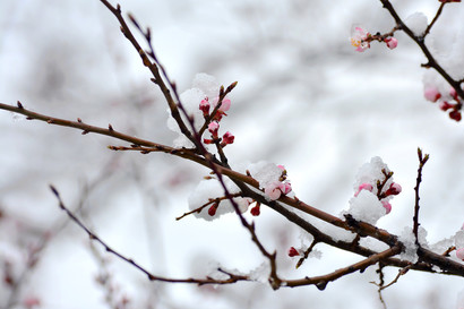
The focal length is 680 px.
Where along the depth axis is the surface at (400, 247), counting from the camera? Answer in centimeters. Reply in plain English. Looking through the camera, the surface at (400, 247) is about 33.0 centimeters away.
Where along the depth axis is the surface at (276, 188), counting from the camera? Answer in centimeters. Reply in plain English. Looking through the camera, the surface at (276, 188) is about 33.5 centimeters away.
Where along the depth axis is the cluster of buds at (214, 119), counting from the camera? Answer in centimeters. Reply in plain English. Looking through the camera, the cluster of buds at (214, 119) is about 36.8 centimeters away.
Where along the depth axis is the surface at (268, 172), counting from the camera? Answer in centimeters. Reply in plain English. Looking through the camera, the surface at (268, 172) is about 34.1 centimeters away.
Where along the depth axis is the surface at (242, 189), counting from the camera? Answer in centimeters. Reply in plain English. Looking through the camera, the surface at (242, 189) is about 33.5 centimeters away.
